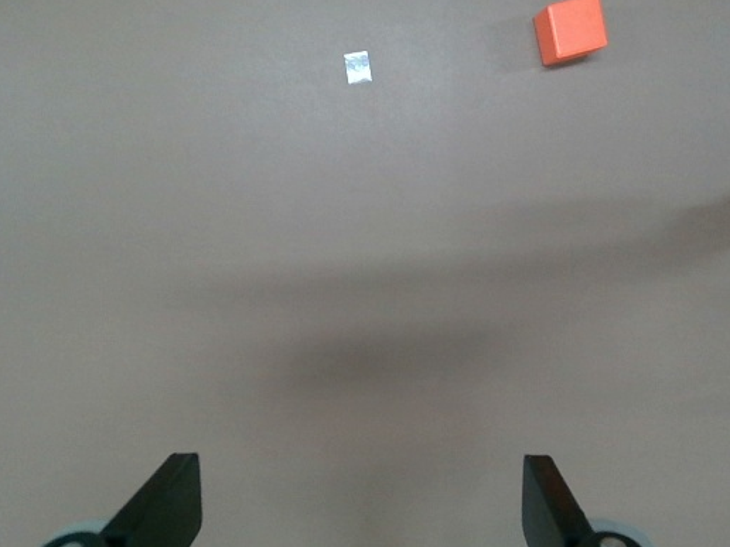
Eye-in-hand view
distance the surface at column 507, row 481 and the surface at column 335, row 190
Answer: 395 mm.
How far away from the viewer does the surface at column 470, row 242 sit?
Answer: 586 mm.
The surface at column 539, row 154 and the surface at column 70, row 86: distance?
Answer: 486 mm.
From the camera, how far is the surface at column 507, row 481?
Answer: 646 mm.
Quick one: depth of the surface at column 539, row 154?
Answer: 564 mm.
What's the camera depth reading for the surface at column 436, row 420?
Answer: 631 mm.
Judge whether the surface at column 70, row 86 lies more than 300 mm away from the camera. Return a boolean.
Answer: True
What's the as-the-crow-flies distance from the surface at column 436, row 420 to the surface at column 470, row 242?
Answer: 210 mm.
